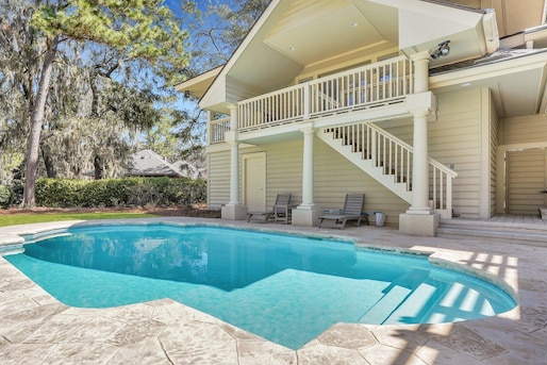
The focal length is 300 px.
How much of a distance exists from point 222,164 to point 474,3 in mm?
9573

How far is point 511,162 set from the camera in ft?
33.7

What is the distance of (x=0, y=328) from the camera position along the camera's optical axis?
2.12 m

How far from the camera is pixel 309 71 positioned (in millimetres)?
10965

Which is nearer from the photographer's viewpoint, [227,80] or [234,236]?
[234,236]

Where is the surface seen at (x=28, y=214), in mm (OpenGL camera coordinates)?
(-9427, -1228, -10797)

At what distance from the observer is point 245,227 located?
8538 millimetres

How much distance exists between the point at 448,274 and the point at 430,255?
18.7 inches

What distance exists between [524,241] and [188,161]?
64.1 feet

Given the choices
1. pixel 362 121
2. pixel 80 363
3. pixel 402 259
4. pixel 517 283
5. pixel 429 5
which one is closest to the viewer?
pixel 80 363

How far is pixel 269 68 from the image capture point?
1053 centimetres

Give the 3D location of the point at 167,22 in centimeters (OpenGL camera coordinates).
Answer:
(-580, 865, -1618)

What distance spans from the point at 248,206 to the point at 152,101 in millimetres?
9792

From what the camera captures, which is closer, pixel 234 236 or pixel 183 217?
pixel 234 236

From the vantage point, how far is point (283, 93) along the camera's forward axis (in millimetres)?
9414

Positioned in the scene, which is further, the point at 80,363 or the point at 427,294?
the point at 427,294

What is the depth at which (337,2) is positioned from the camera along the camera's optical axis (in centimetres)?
816

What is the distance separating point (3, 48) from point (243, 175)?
12.4 m

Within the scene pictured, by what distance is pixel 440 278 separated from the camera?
14.3 ft

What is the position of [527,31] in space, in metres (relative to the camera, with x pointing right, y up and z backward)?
(6.09, 3.63, -7.77)

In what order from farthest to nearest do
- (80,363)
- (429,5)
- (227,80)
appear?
(227,80)
(429,5)
(80,363)

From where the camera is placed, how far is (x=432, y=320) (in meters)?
3.05

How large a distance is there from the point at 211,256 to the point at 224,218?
471 centimetres
